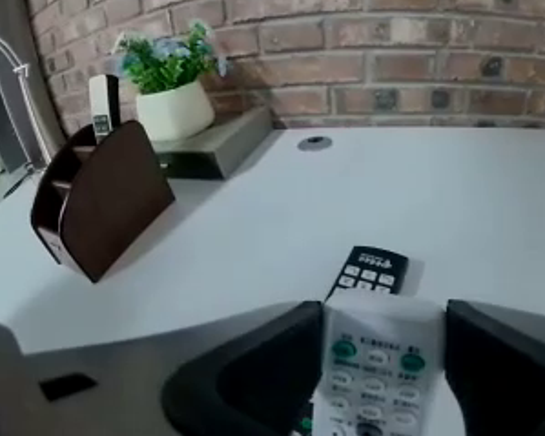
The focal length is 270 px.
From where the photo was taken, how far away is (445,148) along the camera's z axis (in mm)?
353

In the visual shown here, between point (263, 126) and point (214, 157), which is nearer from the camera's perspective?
point (214, 157)

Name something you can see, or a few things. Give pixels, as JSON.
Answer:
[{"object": "white remote control", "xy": [372, 420]}]

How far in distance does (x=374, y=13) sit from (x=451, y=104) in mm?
207

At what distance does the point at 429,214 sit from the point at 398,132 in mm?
223

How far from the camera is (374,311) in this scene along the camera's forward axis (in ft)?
0.313

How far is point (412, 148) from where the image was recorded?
37.6 cm

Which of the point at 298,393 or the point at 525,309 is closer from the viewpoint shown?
the point at 298,393

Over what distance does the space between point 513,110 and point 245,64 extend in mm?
506

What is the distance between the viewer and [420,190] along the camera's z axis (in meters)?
0.298

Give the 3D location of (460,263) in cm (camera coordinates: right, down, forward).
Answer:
(16.3, 4.8, 20.9)

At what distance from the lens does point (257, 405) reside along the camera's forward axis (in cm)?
7.5

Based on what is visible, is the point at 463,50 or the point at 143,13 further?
the point at 143,13

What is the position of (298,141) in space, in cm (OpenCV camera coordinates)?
(4.0, -13.3, 47.5)

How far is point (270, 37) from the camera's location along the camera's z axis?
430 mm

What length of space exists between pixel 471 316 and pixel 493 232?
0.695 feet

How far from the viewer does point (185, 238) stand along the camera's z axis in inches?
13.56

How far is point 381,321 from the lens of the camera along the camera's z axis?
94 millimetres
